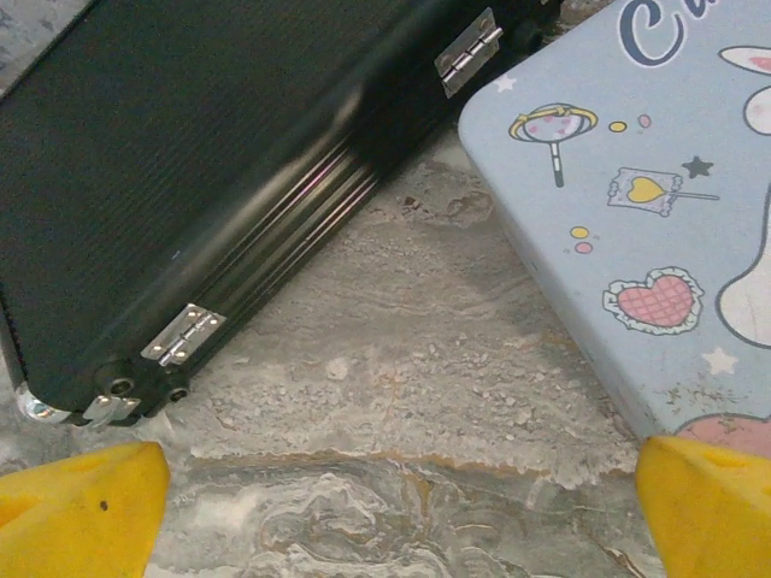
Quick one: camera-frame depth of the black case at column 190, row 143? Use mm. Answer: 198 mm
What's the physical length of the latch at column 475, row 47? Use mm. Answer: 31 mm
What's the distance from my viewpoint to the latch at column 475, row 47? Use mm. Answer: 193 mm
